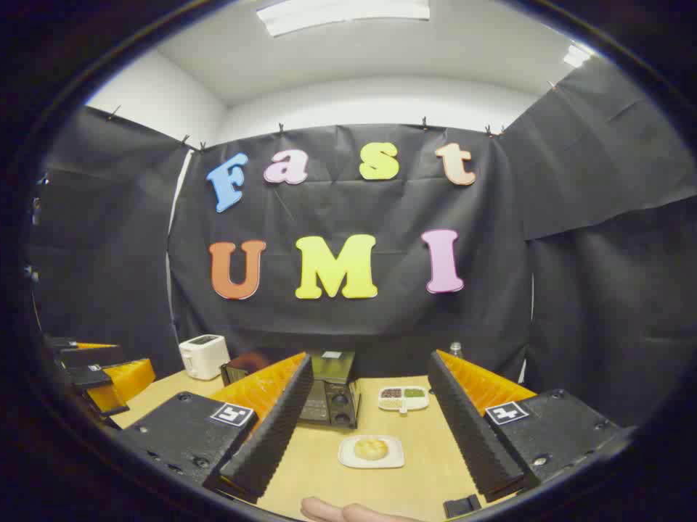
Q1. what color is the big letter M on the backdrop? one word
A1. Yellow

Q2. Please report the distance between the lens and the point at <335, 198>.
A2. 105.2 centimetres

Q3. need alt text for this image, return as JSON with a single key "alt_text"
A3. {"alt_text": "Fisheye gripper view of a tabletop with a plate of food and kitchen appliances, in front of a black curtain with colorful letters reading Fast UMI"}

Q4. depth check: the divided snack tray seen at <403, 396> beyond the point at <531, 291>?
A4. no

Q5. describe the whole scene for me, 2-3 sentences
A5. A fisheye view looks past two black and orange gripper jaws at a light wood tabletop, with part of a hand at the bottom edge. On the table are a white toaster, a dark oven-like appliance with knobs, a divided tray with small colored contents, and a white plate holding a round yellowish food item. Behind it, black fabric is hung up with colorful letters attached to it.

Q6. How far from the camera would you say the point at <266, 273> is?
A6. 101.4 centimetres

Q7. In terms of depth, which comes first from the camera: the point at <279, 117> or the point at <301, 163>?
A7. the point at <301, 163>

